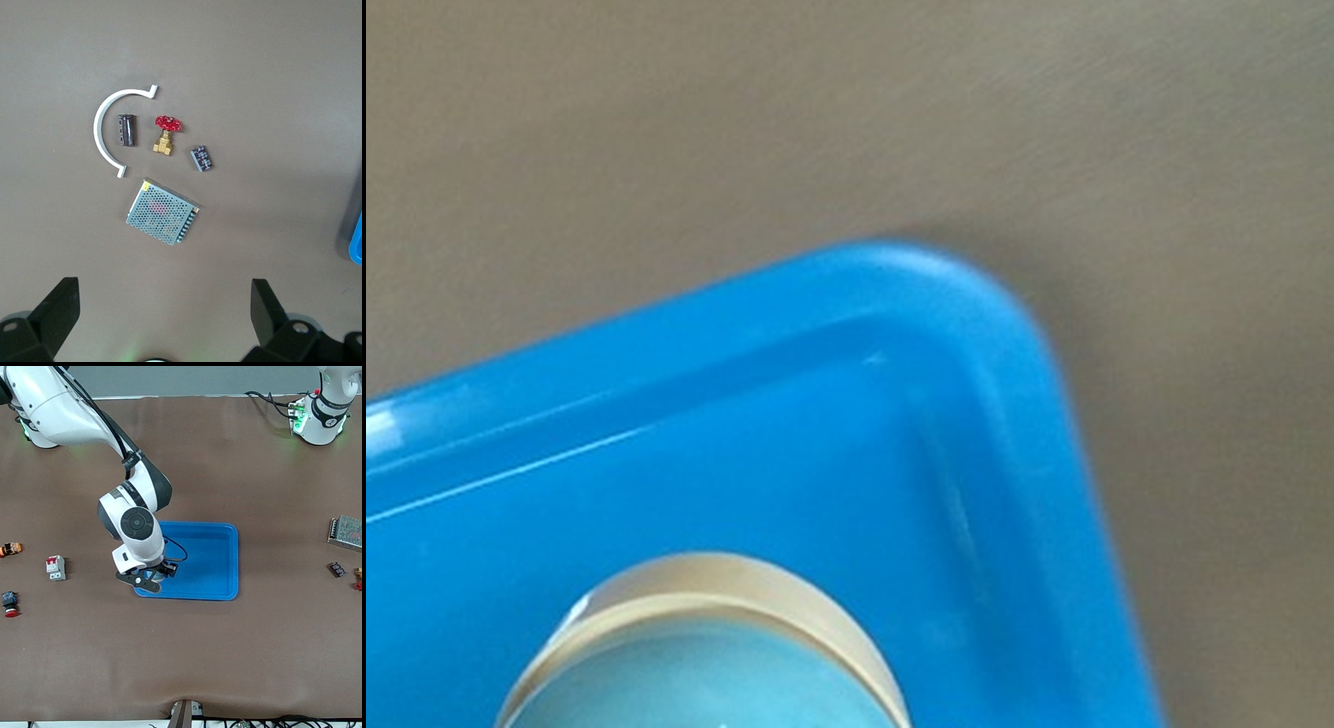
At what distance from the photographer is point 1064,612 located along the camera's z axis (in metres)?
0.21

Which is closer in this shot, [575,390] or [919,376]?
[575,390]

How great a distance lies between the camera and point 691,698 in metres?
0.12

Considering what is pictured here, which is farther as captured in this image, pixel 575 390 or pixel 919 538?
pixel 919 538

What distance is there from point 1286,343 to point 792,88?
120 mm

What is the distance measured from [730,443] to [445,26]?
0.351 feet

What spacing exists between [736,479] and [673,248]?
52 millimetres

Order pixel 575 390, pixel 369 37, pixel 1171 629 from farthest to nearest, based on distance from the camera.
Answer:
pixel 1171 629, pixel 369 37, pixel 575 390

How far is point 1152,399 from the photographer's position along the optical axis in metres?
0.24

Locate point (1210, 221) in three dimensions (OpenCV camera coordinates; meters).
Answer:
(0.077, -0.030, 0.235)

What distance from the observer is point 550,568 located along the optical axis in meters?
0.23

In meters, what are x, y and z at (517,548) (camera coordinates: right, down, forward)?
(-0.073, 0.041, 0.231)

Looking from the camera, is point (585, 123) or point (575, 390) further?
point (585, 123)

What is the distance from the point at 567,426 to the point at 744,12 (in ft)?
0.31

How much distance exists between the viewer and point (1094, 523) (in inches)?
8.19

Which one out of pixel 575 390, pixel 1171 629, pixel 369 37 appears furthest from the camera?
pixel 1171 629

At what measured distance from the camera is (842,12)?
0.23 meters

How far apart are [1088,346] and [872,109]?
69 mm

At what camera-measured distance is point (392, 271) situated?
8.91 inches

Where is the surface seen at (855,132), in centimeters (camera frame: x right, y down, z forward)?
(0.1, -4.9, 22.9)

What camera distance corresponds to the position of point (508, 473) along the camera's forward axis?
22.8 cm

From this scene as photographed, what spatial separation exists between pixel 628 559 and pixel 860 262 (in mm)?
86

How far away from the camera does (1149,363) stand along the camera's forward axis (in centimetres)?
23.7
